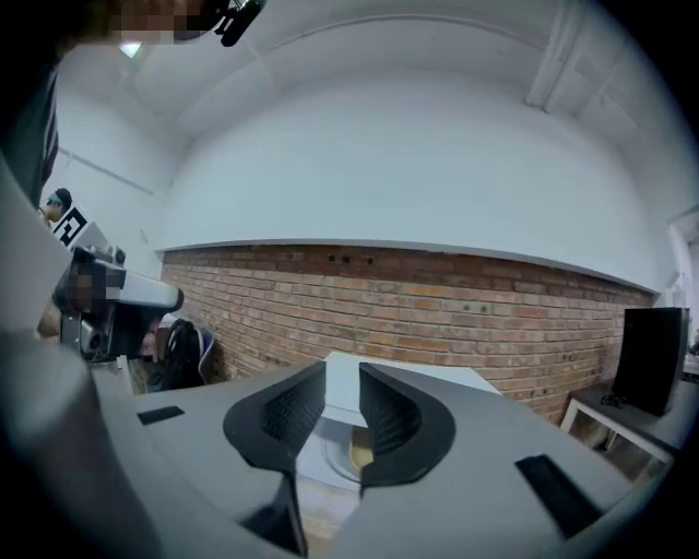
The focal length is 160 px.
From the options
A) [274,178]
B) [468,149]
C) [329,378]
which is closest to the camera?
[329,378]

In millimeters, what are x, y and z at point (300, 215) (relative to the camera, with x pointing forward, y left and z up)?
(750, 228, 313)

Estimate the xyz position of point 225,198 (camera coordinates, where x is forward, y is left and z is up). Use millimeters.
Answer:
(940, 871, 584)

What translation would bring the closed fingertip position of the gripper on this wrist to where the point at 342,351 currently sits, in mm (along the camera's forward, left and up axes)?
(648, 21, -288)

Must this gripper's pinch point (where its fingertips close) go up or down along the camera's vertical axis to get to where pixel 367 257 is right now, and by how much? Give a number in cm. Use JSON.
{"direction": "up", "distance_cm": 16.5}

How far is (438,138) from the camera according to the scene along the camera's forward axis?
2.076 ft

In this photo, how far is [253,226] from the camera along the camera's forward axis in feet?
2.692

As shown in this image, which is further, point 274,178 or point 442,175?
point 274,178

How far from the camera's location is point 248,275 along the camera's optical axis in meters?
0.961

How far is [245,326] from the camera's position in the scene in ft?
3.021

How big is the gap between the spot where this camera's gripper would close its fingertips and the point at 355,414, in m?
0.230

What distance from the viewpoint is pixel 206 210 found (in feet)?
3.255

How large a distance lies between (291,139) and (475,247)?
48.57 inches

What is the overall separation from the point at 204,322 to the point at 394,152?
1711mm

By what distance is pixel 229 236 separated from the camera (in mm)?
865

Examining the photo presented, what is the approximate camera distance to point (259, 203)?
0.835 m

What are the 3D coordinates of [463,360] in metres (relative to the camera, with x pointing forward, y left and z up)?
(0.611, -0.521, -0.365)

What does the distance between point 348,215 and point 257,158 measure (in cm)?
88.8

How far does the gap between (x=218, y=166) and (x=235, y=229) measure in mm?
853

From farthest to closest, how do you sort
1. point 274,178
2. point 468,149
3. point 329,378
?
point 274,178
point 468,149
point 329,378

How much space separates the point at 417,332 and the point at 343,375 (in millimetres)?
437

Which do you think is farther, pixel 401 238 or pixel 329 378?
pixel 401 238

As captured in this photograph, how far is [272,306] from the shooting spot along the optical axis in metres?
0.885

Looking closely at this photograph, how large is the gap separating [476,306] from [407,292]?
330 millimetres

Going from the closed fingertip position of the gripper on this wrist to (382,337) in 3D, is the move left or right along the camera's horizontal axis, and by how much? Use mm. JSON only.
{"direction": "right", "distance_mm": 165}

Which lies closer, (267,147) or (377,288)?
(377,288)

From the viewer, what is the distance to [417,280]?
714 mm
